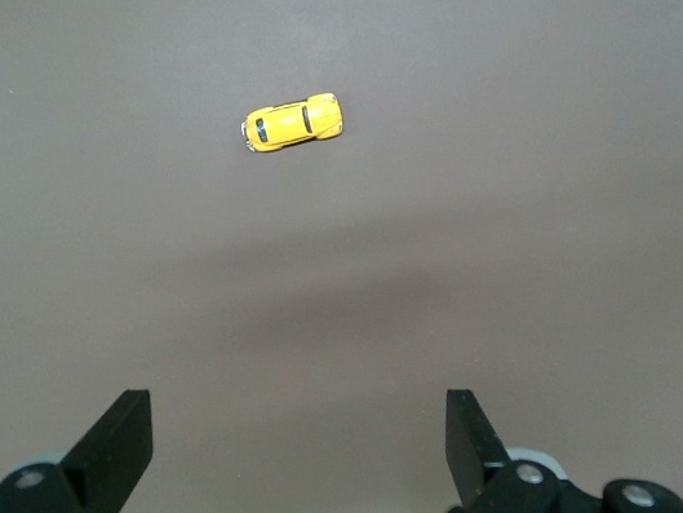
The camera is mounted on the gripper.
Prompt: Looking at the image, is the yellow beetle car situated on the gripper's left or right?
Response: left

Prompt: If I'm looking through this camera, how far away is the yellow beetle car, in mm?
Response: 538

